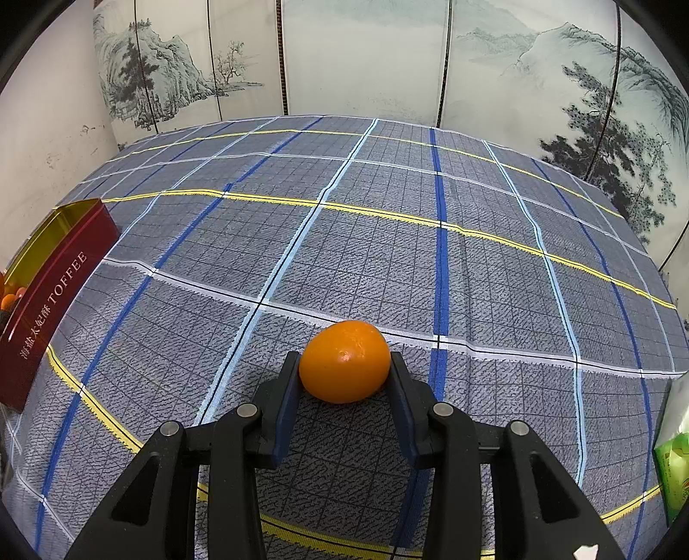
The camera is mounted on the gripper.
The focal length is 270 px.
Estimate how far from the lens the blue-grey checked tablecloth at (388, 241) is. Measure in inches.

7.3 inches

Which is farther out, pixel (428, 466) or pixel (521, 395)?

pixel (521, 395)

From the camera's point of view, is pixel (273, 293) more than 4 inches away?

yes

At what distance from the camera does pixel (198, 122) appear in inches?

37.7 inches

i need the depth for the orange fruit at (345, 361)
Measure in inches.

3.7 inches

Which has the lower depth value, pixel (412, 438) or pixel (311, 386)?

pixel (412, 438)

